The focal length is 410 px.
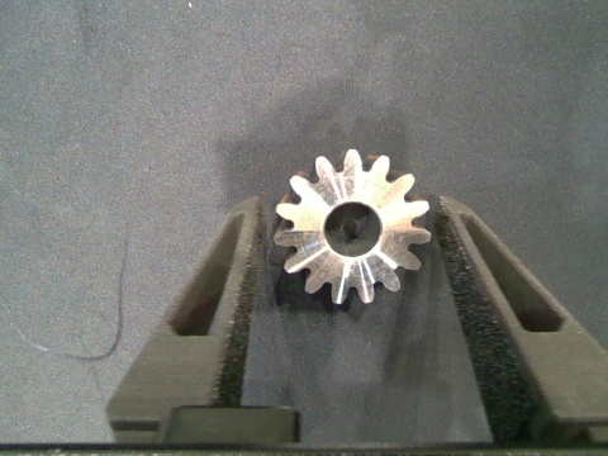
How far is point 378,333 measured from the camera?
0.471ft

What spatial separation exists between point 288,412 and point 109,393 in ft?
0.39

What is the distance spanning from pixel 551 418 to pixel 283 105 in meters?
0.10

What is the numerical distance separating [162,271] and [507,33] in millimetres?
134

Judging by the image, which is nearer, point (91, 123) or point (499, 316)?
point (499, 316)

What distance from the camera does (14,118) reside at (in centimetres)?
13.3

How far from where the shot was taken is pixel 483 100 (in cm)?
12.7

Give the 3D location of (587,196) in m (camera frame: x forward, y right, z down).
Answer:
(0.132, 0.092, -0.010)

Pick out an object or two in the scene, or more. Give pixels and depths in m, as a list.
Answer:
- smaller gear (351, 227): 0.119 m

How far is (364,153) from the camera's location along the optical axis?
13.1 cm

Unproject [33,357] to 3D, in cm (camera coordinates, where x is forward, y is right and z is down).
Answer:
(14.9, -9.8, 4.7)

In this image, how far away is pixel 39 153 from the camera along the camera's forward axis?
134 mm

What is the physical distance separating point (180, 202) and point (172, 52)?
0.05 meters

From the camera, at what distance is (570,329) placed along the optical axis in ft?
0.24

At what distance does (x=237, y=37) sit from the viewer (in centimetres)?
12.6

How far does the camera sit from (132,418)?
0.06 meters

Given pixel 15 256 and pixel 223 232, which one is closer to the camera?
pixel 223 232

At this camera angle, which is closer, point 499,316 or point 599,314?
point 499,316
